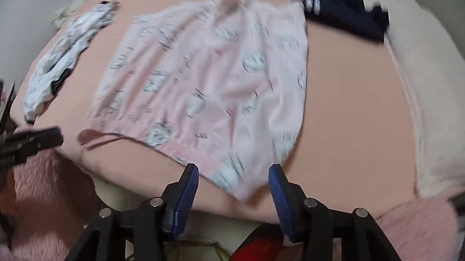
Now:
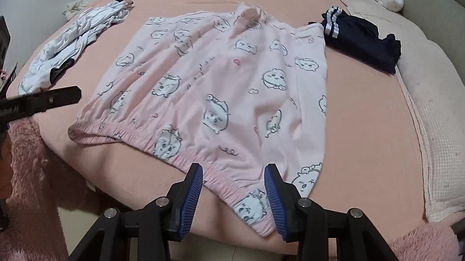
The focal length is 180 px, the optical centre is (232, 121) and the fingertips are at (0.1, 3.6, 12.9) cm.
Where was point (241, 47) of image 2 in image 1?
[223, 35]
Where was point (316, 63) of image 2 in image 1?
[297, 42]
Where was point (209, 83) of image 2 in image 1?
[195, 74]
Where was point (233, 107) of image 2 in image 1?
[216, 95]
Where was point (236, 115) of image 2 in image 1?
[219, 102]
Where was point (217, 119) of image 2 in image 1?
[202, 108]
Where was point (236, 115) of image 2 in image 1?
[218, 102]
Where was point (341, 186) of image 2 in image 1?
[320, 158]
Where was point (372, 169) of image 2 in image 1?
[357, 141]
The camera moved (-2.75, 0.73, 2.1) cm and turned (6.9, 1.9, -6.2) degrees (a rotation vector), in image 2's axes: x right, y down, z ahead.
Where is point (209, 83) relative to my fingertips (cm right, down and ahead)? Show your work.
In image 1: (195, 74)
Lens distortion: too large to triangulate
Depth ≈ 23.2 cm
Right of the camera ≈ -2.9 cm
Down from the camera ≈ -5.1 cm
Offset = (right, down, depth) - fingertips = (-2.9, -5.1, 23.2) - (0.1, 3.6, 12.9) = (-3.0, -8.7, 10.3) cm
If I closed now, would that point be between the fingertips? no
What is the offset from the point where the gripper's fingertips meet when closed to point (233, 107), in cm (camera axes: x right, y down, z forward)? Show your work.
In image 1: (216, 95)
Lens distortion: small
Corrected for the turn = (216, 95) rotated by (-6.9, -1.9, 6.2) degrees = (212, 115)
Shift in x = 212 - 233 = -21 px
Pixels from centre = 212 - 232 = -20 px
Depth = (focal length * move right - pixels from centre * move ahead) / shift = (180 * (-2.75) - (-20) * 2.1) / (-21) = (-495 - (-42)) / (-21) = -453 / (-21) = 21.6 cm
Right of the camera = (x - centre x) * depth / focal length = (233 - 232) * 21.6 / 180 = 0.1 cm
Down from the camera = (y - centre y) * depth / focal length = (107 - 121) * 21.6 / 180 = -1.7 cm
Offset = (right, down, depth) - fingertips = (0.1, -1.7, 21.6) - (0.1, 3.6, 12.9) = (0.0, -5.3, 8.7) cm
If I closed now, would that point be between the fingertips? no
